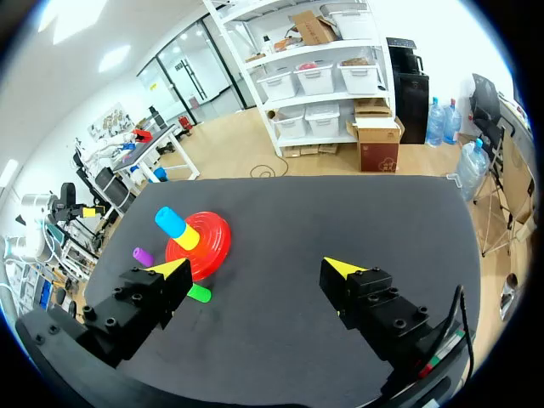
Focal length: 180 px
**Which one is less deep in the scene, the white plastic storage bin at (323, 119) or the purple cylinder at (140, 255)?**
The purple cylinder.

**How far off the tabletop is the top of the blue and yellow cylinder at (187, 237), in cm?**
12.1 centimeters.

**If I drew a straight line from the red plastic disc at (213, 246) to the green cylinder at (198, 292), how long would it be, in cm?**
10.1 centimeters.

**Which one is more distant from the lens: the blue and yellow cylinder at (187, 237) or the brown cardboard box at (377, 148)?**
The brown cardboard box.

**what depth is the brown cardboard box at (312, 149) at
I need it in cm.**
159.8 centimeters.

